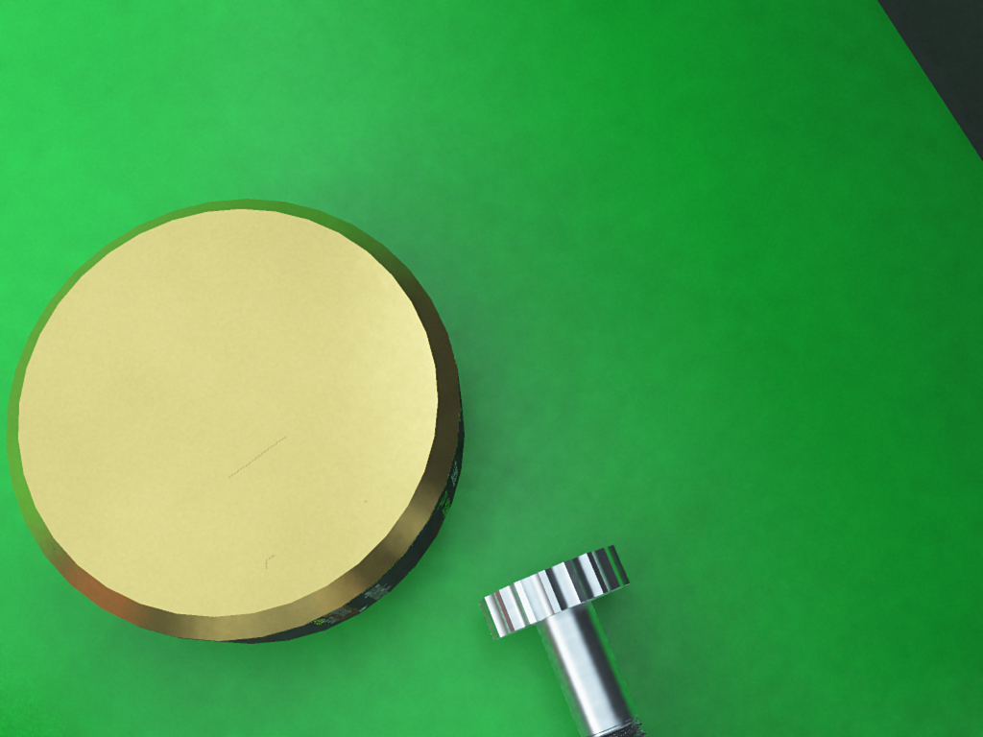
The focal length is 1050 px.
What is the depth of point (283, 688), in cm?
21.3
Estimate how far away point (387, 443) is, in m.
0.191
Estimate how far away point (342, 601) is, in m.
0.187
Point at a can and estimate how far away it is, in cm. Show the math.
Pixel: (237, 423)
Edges: (219, 641), (252, 200)
Size in pixels = √((252 − 219)² + (641 − 200)²) = 442 px
Physical size ≈ 8.3 cm
Depth = focal length × physical size / size in pixels = 1050 × 8.3 / 442 = 19.7 cm
